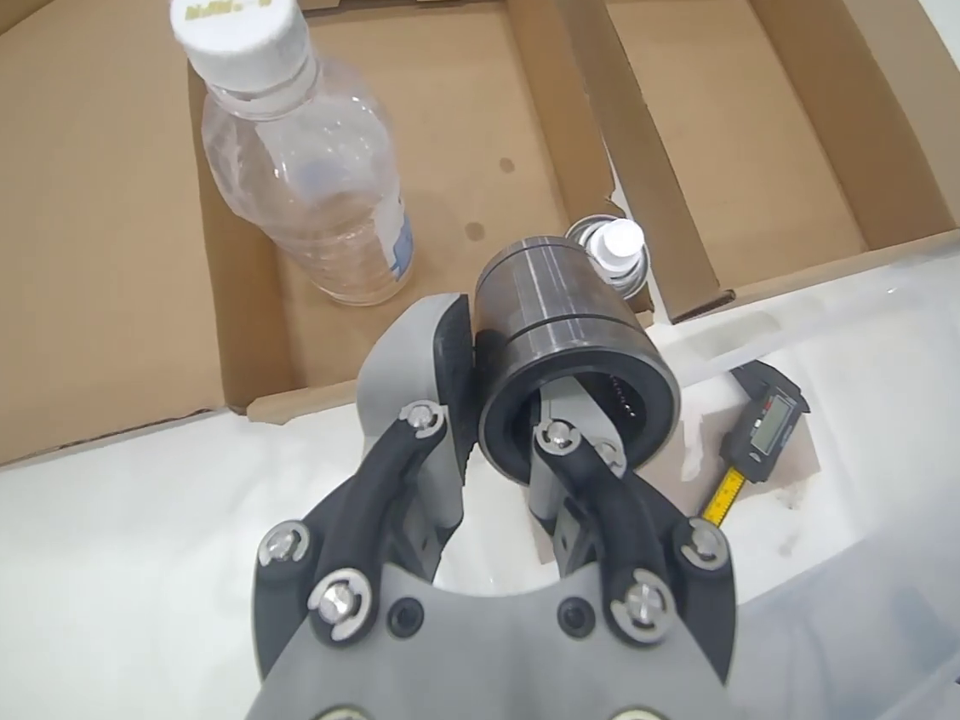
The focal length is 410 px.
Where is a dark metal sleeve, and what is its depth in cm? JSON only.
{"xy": [568, 322], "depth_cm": 10.9}
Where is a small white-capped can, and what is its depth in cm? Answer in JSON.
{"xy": [614, 248], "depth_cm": 16.8}
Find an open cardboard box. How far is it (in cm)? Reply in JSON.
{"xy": [482, 117], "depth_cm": 30.0}
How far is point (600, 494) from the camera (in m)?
0.08
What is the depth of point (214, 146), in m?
0.13
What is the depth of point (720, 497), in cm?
26.0
